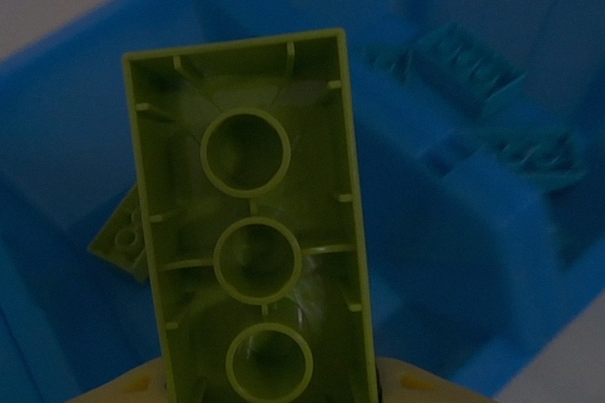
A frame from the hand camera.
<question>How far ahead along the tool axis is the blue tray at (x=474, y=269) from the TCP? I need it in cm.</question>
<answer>8.4</answer>
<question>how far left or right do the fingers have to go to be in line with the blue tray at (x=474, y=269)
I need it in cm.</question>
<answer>right by 7.2</answer>
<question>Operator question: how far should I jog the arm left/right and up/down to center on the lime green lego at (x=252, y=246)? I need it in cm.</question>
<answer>left by 0.5 and up by 2.9</answer>
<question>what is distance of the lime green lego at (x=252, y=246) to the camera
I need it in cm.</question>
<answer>8.4</answer>
